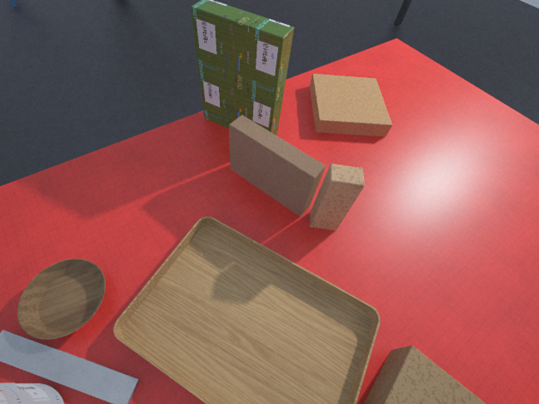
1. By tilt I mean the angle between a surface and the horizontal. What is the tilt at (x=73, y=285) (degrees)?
0
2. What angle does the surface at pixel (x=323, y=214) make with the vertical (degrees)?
0
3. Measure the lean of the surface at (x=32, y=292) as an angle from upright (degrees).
33
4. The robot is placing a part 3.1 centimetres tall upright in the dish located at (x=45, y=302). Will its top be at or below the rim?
nope
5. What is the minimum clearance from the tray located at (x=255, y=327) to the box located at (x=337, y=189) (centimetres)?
6.2
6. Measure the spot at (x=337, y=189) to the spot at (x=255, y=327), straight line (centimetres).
16.6
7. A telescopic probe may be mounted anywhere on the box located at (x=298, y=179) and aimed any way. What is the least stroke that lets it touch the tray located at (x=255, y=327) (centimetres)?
6.9
